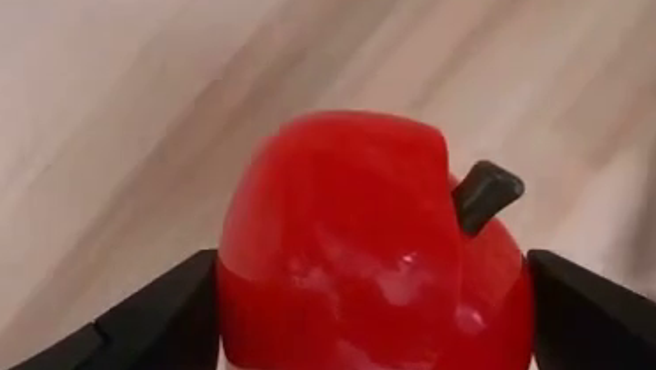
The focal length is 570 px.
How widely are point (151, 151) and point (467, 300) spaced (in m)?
0.108

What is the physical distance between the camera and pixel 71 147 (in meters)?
0.158

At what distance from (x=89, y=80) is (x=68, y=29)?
14 millimetres

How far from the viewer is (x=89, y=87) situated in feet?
0.511

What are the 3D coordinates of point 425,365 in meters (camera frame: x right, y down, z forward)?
(0.014, 0.027, 0.085)

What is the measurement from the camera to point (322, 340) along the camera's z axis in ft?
0.277

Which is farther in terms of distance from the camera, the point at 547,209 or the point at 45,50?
the point at 547,209

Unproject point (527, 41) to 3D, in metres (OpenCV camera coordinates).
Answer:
(0.064, -0.046, 0.182)

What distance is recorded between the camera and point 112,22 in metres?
0.154

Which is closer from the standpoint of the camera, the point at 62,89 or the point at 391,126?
the point at 391,126

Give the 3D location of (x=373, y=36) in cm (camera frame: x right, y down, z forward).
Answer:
(1.4, -4.4, 17.1)

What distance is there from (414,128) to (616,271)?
0.148 meters

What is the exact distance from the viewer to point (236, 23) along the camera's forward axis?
162mm

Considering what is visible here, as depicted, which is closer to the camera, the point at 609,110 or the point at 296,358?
the point at 296,358

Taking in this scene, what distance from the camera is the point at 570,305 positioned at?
8.9 centimetres

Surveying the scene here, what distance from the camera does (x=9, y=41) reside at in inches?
5.88

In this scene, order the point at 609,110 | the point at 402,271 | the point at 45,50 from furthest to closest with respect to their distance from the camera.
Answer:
the point at 609,110, the point at 45,50, the point at 402,271

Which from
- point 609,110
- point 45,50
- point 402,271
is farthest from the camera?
point 609,110

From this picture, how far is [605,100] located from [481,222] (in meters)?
0.131

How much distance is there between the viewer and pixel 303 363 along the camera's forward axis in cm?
8.6

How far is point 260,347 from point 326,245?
19 millimetres

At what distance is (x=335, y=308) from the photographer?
84 millimetres
